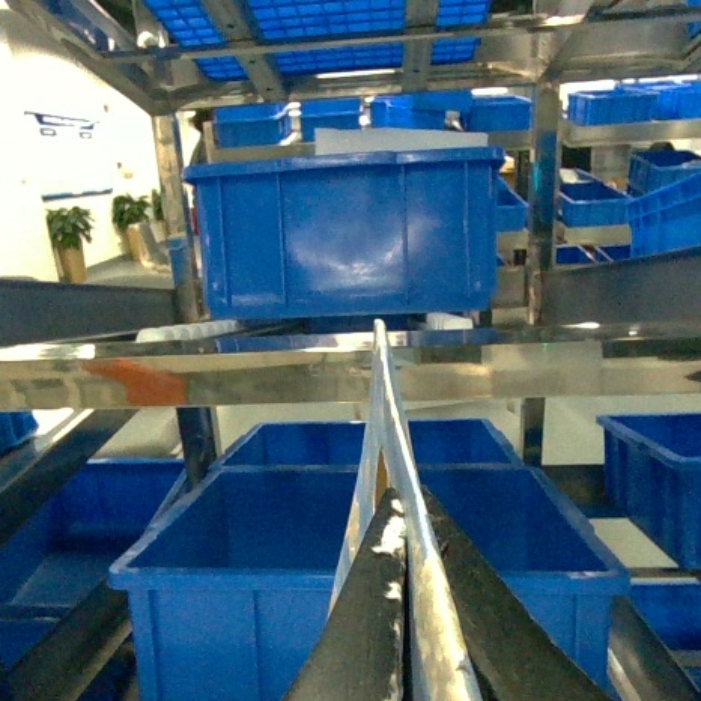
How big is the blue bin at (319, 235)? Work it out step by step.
True size ≈ 32.5 cm
Opposite edges: (201, 240), (494, 228)
Size in pixels = √((494 - 201)² + (240 - 228)²) = 293 px
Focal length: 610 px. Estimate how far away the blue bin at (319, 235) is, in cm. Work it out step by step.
Depth = focal length × true size / size in pixels = 610 × 32.5 / 293 = 67.7 cm
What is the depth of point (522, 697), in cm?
6.0
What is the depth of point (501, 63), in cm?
92.4
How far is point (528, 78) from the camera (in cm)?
94.7
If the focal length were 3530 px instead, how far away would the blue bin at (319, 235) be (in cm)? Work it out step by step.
Depth = focal length × true size / size in pixels = 3530 × 32.5 / 293 = 391.6 cm
